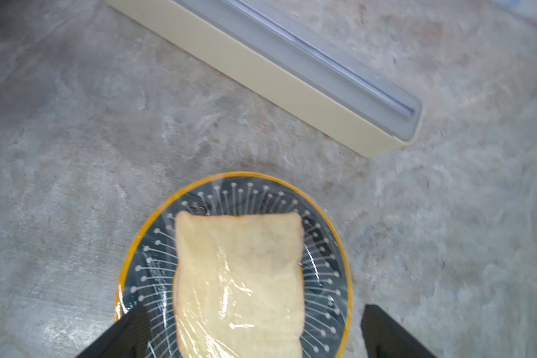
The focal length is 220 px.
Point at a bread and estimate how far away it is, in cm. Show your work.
Position in the image: (239, 296)
Edges: (174, 300), (303, 300)
Apparent span = 303 − 174 = 129 px
Physical span ≈ 11.1 cm
Depth = focal length × physical span ÷ apparent span = 220 × 11.1 ÷ 129 = 18.9 cm
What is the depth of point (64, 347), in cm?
19.8
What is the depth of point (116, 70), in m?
0.240
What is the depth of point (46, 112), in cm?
22.1
